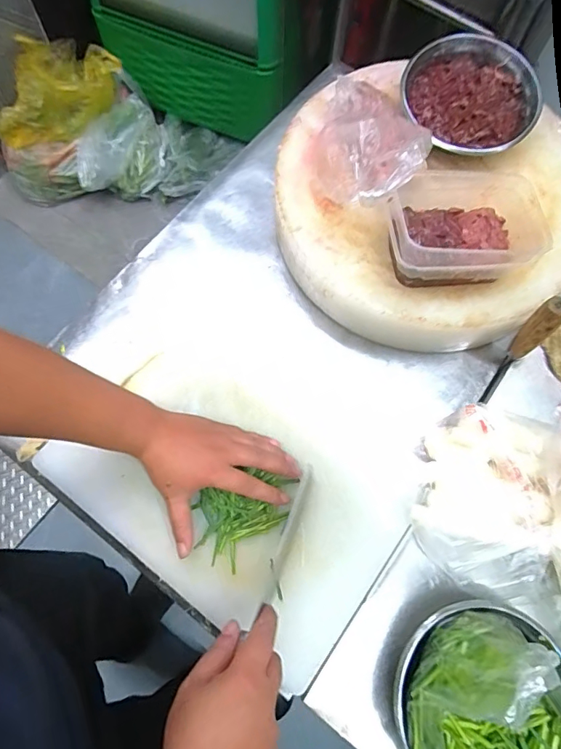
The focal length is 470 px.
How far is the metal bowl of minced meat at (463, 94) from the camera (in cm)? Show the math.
Endpoints: (400, 94), (542, 94)
Physical size ≈ 18.6 cm
Size in pixels = 542 - 400 = 142 px
Distance = focal length * physical size / size in pixels = 470 * 18.6 / 142 = 61.6 cm
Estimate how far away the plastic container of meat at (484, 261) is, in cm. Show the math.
Endpoints: (388, 230), (550, 230)
Physical size ≈ 18.9 cm
Size in pixels = 550 - 388 = 162 px
Distance = focal length * physical size / size in pixels = 470 * 18.9 / 162 = 54.8 cm
